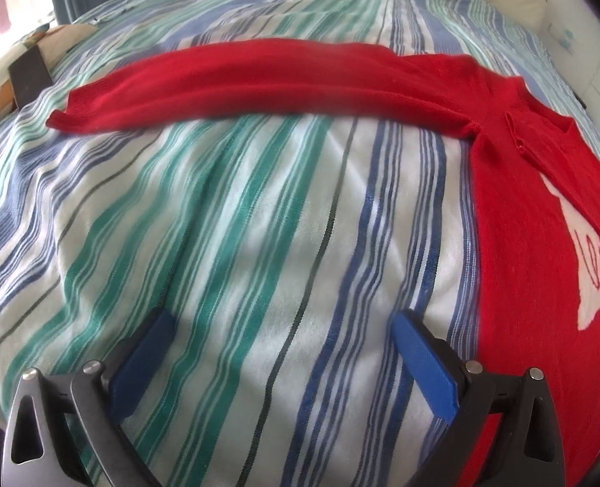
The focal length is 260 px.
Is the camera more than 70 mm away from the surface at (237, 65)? Yes.
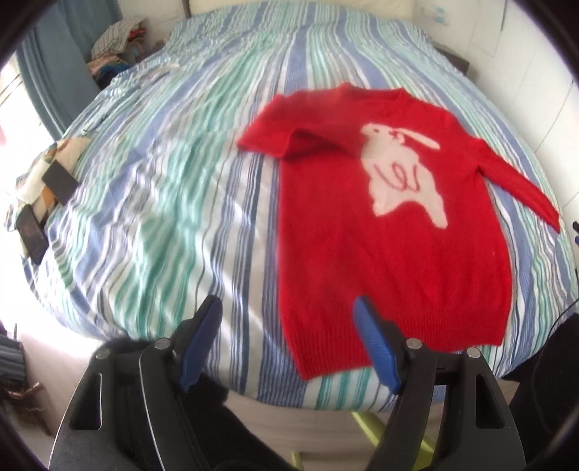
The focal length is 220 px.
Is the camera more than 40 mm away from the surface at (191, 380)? Yes.
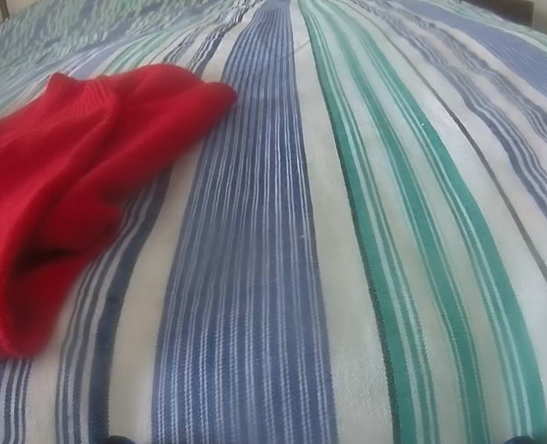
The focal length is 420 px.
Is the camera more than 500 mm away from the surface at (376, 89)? No.
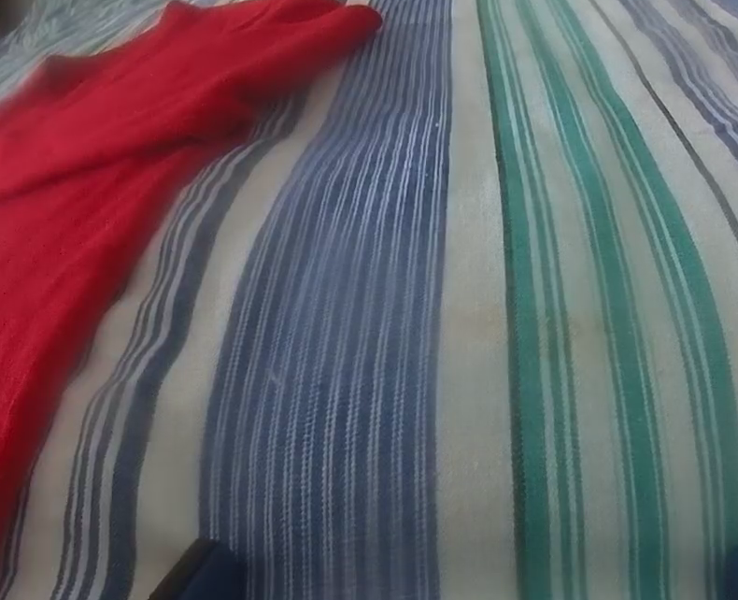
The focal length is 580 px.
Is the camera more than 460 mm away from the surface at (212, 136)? No.
